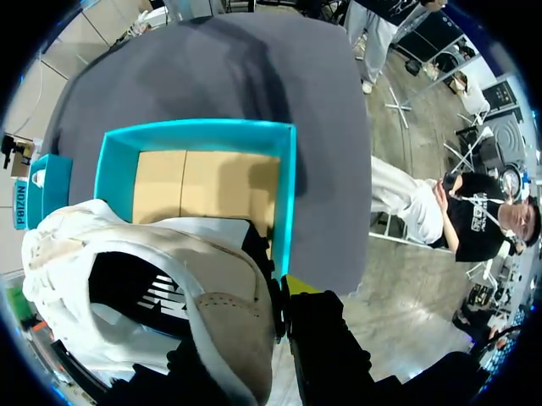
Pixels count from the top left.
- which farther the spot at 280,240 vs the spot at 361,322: the spot at 361,322
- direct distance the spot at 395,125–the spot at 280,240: 1726mm
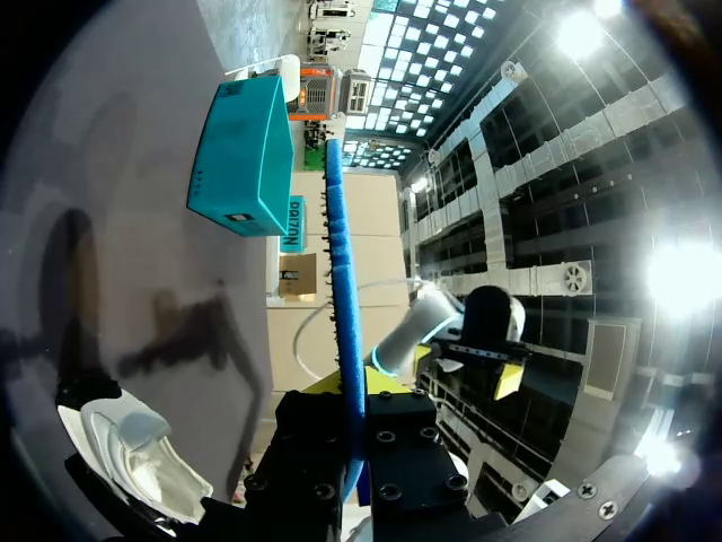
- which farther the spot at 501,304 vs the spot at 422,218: the spot at 422,218
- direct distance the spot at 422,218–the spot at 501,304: 7919mm
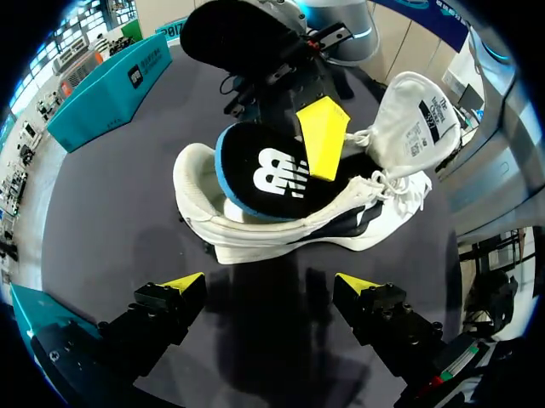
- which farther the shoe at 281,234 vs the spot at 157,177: the spot at 157,177
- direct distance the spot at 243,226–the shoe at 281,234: 25mm
